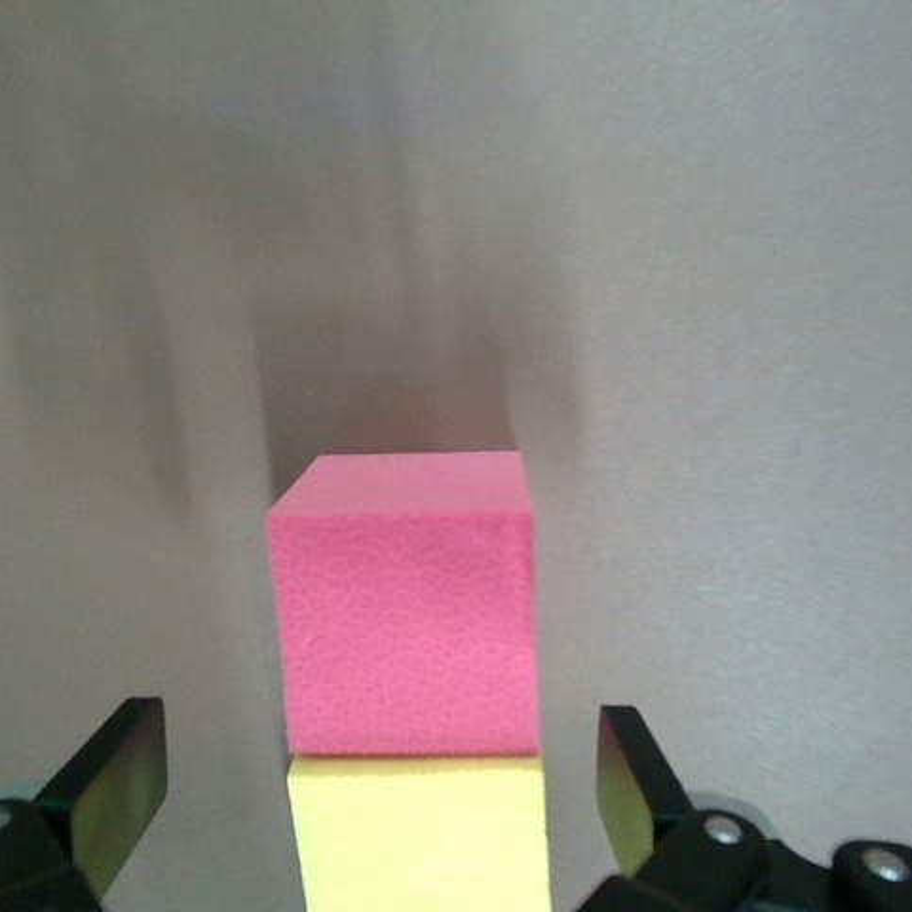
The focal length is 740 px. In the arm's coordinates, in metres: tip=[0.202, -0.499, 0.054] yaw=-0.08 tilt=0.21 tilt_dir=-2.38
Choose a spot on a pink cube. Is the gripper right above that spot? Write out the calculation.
Pink cube: at (399, 550)
Spot straight below the gripper: (388, 726)
Offset right in the image: about 0.004 m
Offset up in the image: about 0.043 m
Image right, in the arm's axes = (cos(yaw), sin(yaw)) = (cos(-0.08), sin(-0.08)) = (0.997, -0.080)
Image up, in the arm's axes = (-sin(yaw), cos(yaw)) = (0.080, 0.997)
Move = offset right * image right + offset up * image up = 0.004 * (0.997, -0.080) + 0.043 * (0.080, 0.997) = (0.007, 0.043) m
Goal = tip + move = (0.202, -0.499) + (0.007, 0.043) = (0.209, -0.456) m
Distance to move = sqrt(0.007^2 + 0.043^2) = 0.044 m
Lined up (within 0.02 m)? 0.044 >= 0.02, so no
